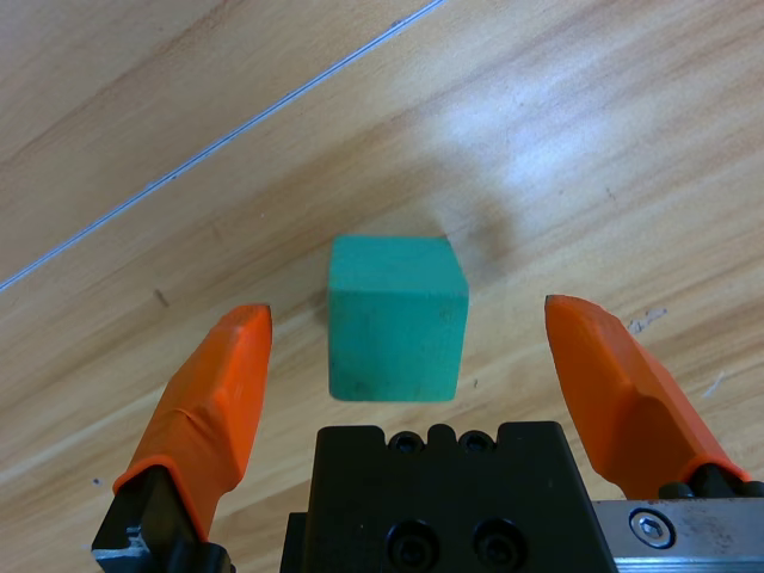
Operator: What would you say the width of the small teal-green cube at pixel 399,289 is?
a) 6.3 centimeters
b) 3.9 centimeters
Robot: b
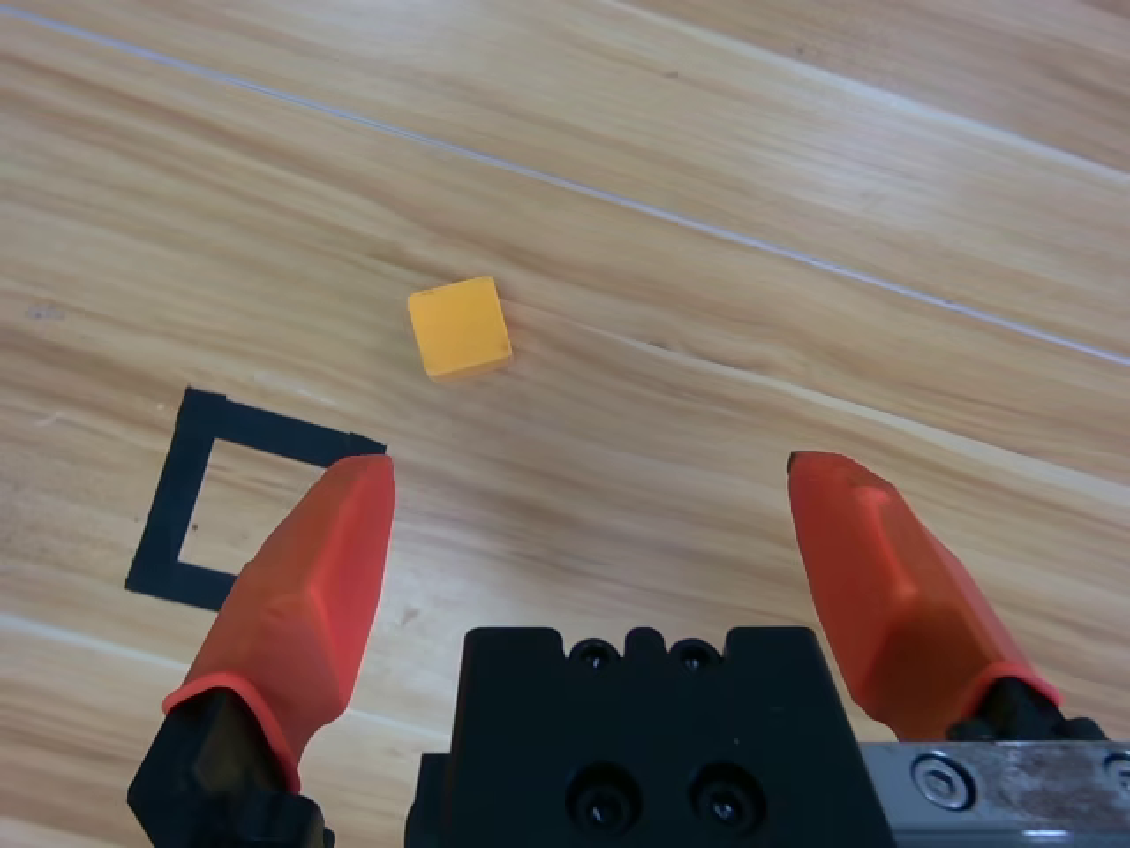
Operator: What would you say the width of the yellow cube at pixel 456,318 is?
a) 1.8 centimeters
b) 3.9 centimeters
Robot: b
